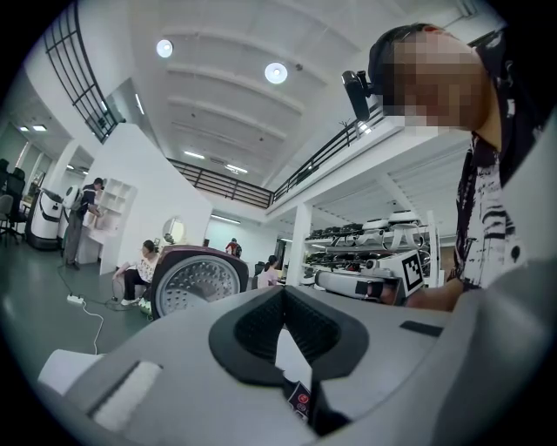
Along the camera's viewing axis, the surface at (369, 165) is 1.4 m out.
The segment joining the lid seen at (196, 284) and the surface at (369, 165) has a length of 2.0 m.
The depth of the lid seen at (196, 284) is 0.3 m.
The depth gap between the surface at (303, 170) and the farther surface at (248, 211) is 0.9 m.
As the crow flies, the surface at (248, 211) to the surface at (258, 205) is 0.5 m.
